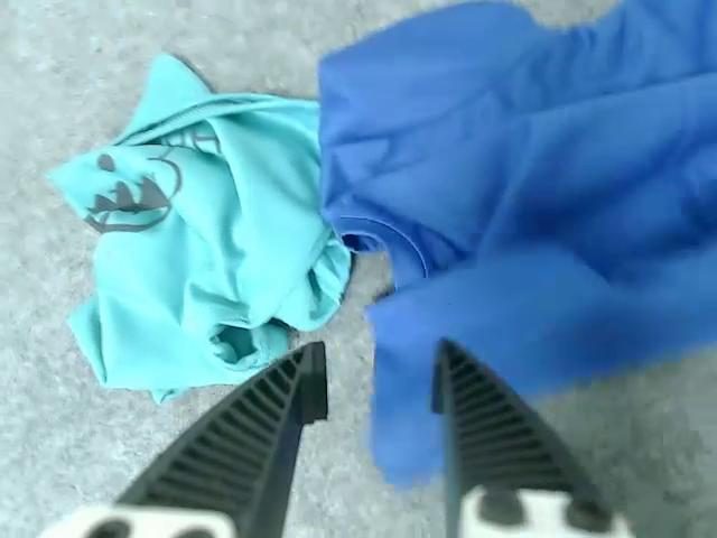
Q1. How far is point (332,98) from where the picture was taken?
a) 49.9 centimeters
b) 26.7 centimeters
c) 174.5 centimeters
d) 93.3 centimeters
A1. b

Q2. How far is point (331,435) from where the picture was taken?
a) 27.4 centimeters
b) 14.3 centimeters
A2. a

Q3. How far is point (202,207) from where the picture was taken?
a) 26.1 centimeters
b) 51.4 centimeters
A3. a

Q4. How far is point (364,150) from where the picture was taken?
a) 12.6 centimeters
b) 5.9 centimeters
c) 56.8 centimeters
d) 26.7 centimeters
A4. d

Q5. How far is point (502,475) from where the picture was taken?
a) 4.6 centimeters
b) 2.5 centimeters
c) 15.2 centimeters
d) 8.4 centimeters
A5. d

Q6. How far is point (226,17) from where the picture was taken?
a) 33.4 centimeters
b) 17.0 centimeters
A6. a

